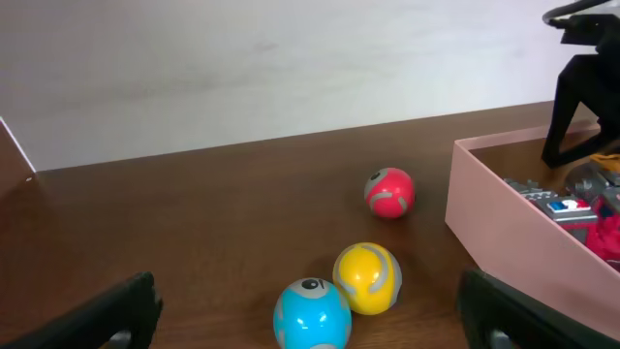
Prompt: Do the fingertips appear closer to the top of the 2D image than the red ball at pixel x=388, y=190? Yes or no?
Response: No.

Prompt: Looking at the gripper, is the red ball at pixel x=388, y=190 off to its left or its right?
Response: Right.

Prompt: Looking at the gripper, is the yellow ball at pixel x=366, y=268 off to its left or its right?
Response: Right.

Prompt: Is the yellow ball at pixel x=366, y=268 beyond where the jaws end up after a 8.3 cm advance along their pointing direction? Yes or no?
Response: Yes.

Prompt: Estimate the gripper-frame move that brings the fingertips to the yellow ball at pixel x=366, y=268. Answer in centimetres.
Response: Right by 4.4 cm; down by 10.5 cm; forward by 12.2 cm.

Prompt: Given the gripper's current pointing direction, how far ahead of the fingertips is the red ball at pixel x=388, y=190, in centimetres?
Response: 23.6 cm.

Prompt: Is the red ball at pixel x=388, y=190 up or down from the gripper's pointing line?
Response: Down.

